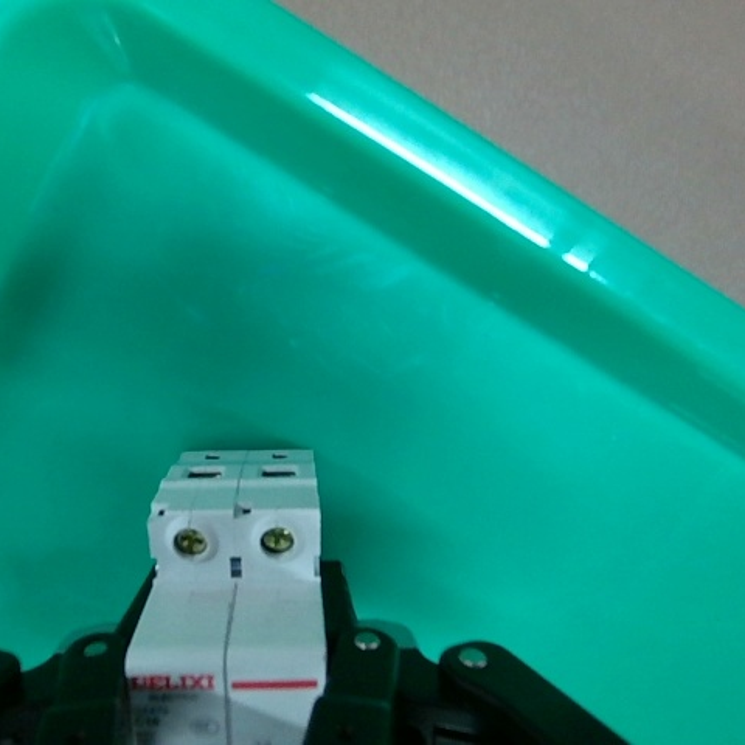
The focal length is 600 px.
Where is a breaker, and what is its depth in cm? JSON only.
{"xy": [225, 666], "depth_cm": 10.6}
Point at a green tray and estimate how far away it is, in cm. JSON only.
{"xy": [146, 232], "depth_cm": 15.1}
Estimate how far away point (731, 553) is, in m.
0.167
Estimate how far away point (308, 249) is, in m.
0.151
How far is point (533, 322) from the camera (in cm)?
15.2
